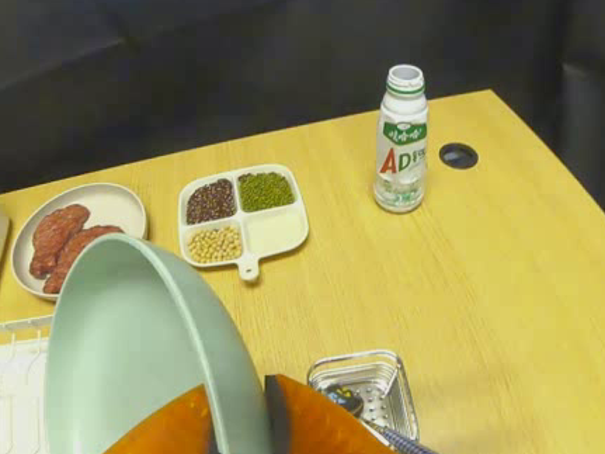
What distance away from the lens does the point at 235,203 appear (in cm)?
58.3

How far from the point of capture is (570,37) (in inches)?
28.19

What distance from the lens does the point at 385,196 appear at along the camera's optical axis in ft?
1.779

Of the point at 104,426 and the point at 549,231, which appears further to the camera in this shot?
the point at 549,231

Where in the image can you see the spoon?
[396,439]

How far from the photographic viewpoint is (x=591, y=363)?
0.372 meters

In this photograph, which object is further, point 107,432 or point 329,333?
point 329,333

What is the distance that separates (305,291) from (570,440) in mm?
332

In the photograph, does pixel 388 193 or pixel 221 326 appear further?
pixel 388 193

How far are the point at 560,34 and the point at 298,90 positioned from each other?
0.551m

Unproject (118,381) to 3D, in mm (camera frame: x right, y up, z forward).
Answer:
(-90, -91, 206)

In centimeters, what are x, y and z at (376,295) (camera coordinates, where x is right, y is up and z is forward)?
(7.9, -8.3, 47.7)

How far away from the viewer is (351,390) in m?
0.372

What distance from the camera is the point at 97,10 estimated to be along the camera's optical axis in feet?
1.812

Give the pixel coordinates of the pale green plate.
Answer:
(129, 352)

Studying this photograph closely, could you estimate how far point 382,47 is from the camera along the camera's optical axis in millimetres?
737

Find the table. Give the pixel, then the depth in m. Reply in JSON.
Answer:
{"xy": [536, 309], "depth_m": 0.430}

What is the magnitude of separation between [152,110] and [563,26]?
0.806 m

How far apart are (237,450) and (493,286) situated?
42.7 centimetres

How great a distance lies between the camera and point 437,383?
0.396 meters
